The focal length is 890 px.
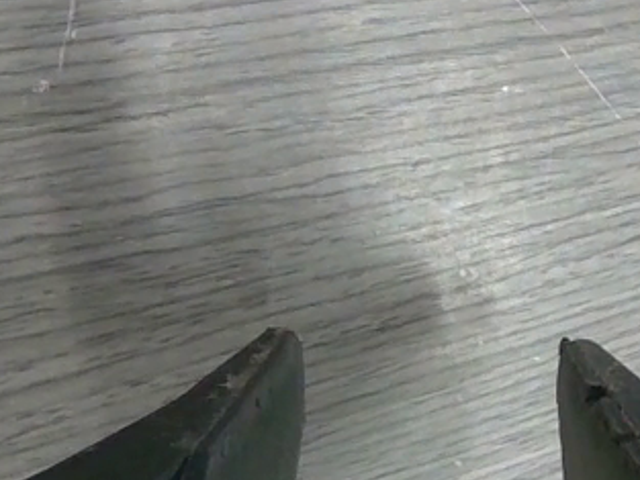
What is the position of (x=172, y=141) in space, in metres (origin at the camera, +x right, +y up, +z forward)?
(-0.024, 0.016, 0.151)

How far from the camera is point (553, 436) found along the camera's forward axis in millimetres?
182

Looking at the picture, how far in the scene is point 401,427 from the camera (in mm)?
172

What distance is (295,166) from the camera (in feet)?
0.516

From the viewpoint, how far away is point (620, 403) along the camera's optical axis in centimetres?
10.2

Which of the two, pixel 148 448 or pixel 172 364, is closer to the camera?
pixel 148 448

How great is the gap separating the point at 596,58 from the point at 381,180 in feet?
0.168

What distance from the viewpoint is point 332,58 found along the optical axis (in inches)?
6.14

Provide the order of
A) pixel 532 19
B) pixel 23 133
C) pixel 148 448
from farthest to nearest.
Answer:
1. pixel 532 19
2. pixel 23 133
3. pixel 148 448

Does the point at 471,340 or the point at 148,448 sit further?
the point at 471,340

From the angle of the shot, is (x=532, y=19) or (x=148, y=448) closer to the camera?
(x=148, y=448)

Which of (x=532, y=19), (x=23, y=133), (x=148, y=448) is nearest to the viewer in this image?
(x=148, y=448)

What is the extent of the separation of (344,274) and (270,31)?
0.147ft

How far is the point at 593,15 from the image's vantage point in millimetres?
169

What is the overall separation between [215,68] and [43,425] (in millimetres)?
66

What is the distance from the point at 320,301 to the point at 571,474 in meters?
0.057

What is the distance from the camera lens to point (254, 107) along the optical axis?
0.153m

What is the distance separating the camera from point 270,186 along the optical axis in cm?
15.7

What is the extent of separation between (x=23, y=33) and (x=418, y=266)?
0.254 ft

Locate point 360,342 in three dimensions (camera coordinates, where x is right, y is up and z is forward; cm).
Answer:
(0.8, -1.9, 16.6)

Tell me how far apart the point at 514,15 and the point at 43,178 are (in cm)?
8.8

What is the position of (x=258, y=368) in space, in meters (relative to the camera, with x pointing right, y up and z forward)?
(-0.008, -0.018, 0.123)

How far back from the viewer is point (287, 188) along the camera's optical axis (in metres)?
0.157
